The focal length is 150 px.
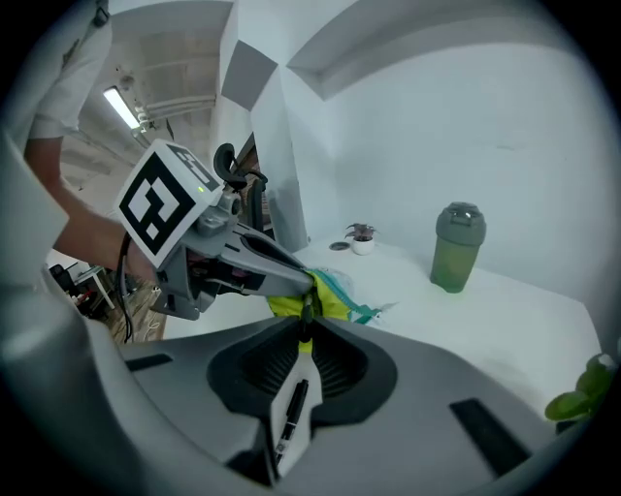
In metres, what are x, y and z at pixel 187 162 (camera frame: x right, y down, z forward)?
(-0.093, -0.063, 0.083)

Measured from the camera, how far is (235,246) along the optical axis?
0.119m

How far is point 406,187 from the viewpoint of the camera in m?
0.390

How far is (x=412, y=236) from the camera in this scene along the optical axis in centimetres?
42.3

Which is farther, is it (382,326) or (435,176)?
(435,176)

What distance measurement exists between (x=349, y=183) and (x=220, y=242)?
0.560 metres

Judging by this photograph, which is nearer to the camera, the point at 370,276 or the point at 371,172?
the point at 370,276

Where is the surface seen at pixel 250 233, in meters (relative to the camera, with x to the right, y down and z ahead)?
(-0.068, -0.012, 0.161)

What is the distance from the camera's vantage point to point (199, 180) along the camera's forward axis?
8.4 cm

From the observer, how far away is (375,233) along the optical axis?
0.541 meters

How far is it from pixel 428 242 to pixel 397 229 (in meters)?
0.112

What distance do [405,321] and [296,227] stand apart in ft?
1.753

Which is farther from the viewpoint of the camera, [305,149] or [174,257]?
[305,149]

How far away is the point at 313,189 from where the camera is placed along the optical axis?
0.555 metres

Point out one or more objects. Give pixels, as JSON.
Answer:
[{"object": "black pen", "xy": [304, 318]}]

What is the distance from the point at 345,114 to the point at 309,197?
0.355 metres

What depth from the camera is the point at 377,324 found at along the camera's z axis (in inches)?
7.59

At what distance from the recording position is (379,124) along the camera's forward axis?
1.201 ft
